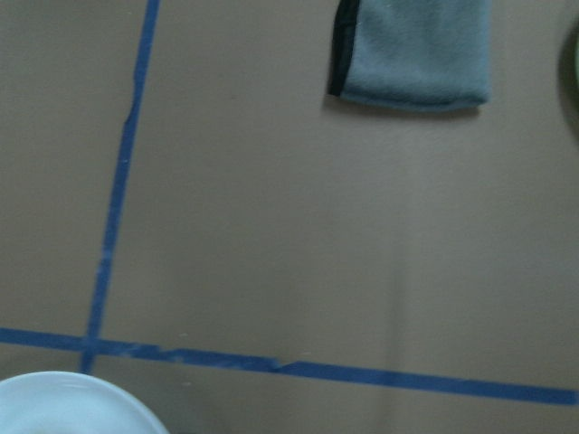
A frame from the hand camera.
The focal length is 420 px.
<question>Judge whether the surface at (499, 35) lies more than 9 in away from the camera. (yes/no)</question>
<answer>Yes</answer>
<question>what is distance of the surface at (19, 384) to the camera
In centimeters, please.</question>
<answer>26.5 cm</answer>
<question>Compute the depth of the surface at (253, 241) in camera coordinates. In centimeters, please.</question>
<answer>29.4 cm</answer>
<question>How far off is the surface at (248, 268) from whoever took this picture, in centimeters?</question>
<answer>29.0 cm</answer>
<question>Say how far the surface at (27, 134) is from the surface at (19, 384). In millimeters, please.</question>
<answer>178 mm</answer>
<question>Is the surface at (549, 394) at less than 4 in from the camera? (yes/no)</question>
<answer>No</answer>
